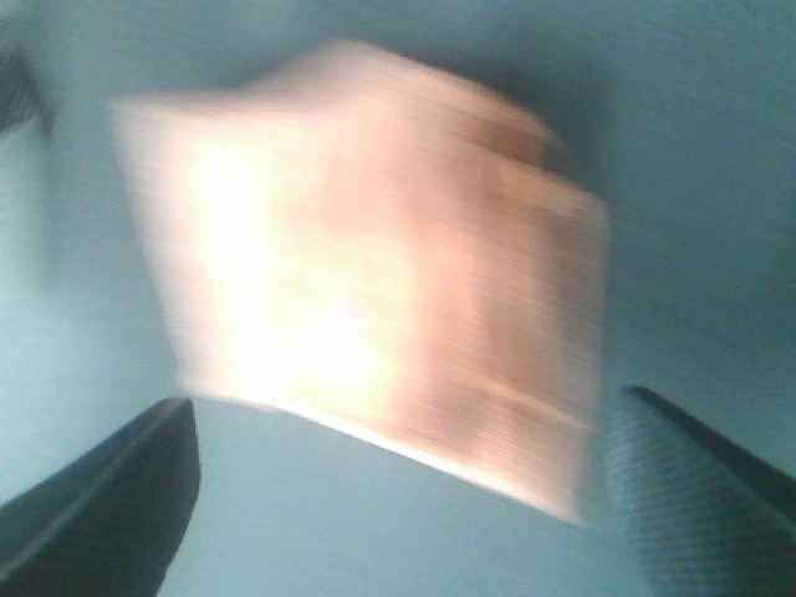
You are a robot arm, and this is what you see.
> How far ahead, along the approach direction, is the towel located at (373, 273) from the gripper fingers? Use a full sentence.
Along the gripper's pointing direction, the towel located at (373, 273) lies ahead of the fingertips by 11.4 centimeters.
